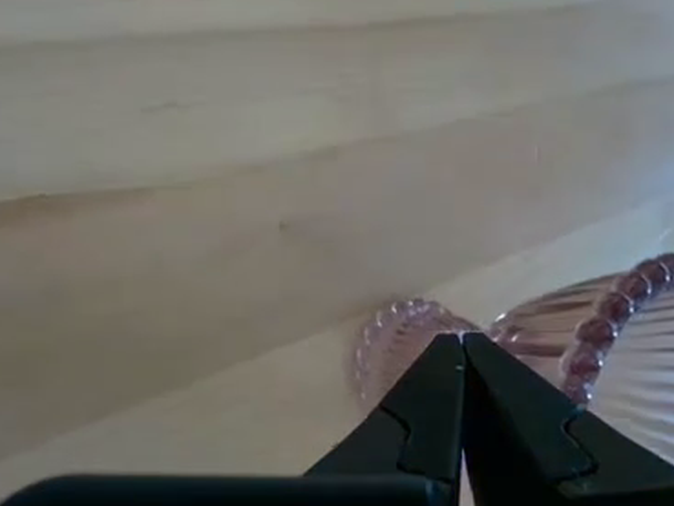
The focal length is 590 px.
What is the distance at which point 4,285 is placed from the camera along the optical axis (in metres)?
0.133

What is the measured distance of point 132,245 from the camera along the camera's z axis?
0.474 feet

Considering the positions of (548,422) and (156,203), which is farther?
(156,203)

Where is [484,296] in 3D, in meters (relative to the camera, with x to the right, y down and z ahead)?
(0.050, 0.015, 0.195)

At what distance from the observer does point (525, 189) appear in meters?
0.202

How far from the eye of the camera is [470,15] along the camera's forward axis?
0.189 m

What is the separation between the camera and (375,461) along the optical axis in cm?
6.1

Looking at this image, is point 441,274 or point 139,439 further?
point 441,274

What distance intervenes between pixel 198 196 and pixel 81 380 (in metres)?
0.050

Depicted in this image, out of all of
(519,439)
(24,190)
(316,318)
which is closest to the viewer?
(519,439)

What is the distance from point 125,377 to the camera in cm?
14.4

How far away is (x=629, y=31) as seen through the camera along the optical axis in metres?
0.227

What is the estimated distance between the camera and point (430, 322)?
181mm

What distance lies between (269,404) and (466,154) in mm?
99

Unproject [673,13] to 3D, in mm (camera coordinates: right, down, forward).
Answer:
(145, -104, 240)

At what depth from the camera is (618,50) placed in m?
0.224

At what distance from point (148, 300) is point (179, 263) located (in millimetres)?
11

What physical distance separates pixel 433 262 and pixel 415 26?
73 millimetres

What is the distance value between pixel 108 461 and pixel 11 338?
0.036 m

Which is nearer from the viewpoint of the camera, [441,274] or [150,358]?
[150,358]

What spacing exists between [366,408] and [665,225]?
16.0 centimetres

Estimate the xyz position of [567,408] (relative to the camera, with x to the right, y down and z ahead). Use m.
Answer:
(0.029, 0.020, 0.072)

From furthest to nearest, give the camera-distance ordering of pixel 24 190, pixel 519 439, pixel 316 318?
1. pixel 316 318
2. pixel 24 190
3. pixel 519 439
